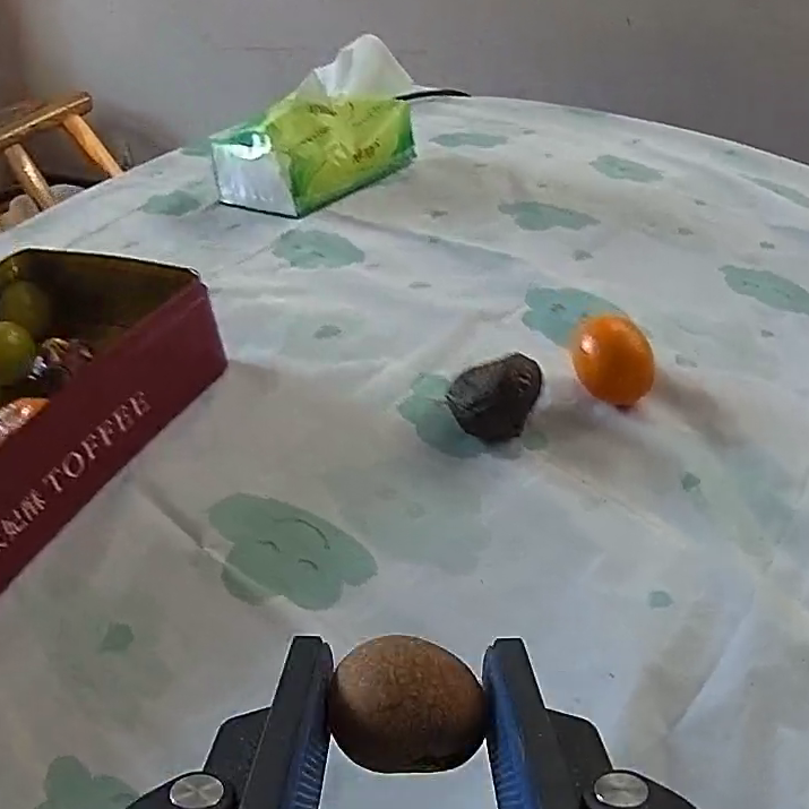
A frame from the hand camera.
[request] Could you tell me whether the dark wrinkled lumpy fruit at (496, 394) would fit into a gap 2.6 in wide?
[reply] Yes
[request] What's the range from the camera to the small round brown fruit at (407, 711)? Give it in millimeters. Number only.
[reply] 105
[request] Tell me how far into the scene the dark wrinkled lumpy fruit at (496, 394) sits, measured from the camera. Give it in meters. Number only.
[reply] 0.262
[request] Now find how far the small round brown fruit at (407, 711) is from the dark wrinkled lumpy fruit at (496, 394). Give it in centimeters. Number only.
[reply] 17.5
